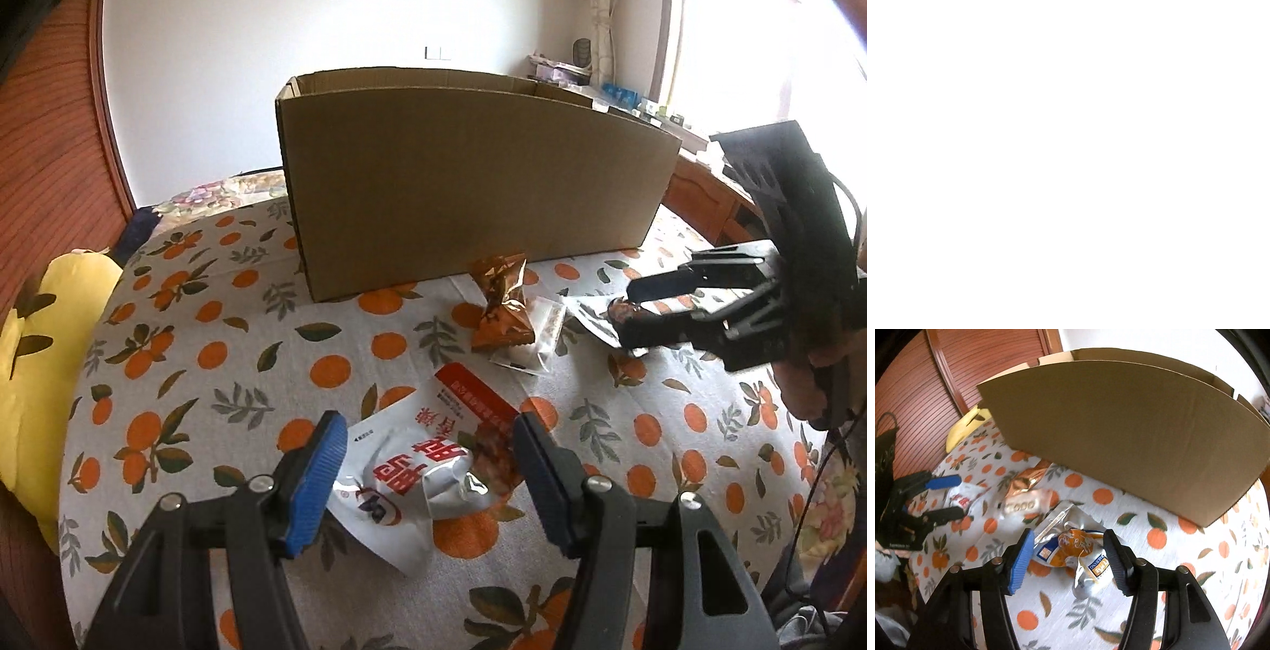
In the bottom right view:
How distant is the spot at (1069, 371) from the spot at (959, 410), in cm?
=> Measured point to point, the spot at (959, 410) and the spot at (1069, 371) are 79.8 cm apart.
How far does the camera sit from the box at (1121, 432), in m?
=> The distance between the lens and the box at (1121, 432) is 0.096 m.
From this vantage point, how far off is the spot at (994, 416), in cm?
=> Seen from the camera, the spot at (994, 416) lies at a depth of 17.7 cm.
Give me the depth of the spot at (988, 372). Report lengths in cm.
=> Measured from the camera, the spot at (988, 372) is 53.5 cm away.
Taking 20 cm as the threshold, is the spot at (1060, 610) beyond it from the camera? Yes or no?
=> no
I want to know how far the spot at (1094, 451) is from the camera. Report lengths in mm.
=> In camera coordinates, the spot at (1094, 451) has a depth of 131 mm.
